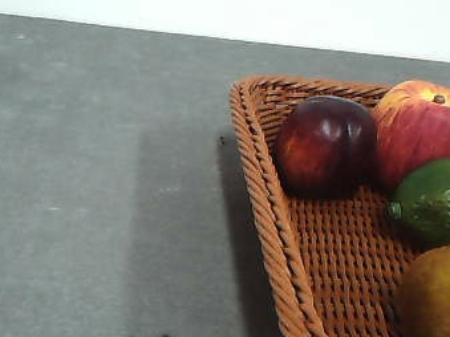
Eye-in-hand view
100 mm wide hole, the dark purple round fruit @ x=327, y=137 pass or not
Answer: yes
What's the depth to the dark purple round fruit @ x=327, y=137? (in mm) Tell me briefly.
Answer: The estimated depth of the dark purple round fruit @ x=327, y=137 from the camera is 360 mm.
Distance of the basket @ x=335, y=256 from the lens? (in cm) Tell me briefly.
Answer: The basket @ x=335, y=256 is at a depth of 33.7 cm.
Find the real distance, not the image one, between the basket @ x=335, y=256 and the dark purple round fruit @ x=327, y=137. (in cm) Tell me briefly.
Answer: The distance of the basket @ x=335, y=256 from the dark purple round fruit @ x=327, y=137 is about 7.4 cm.
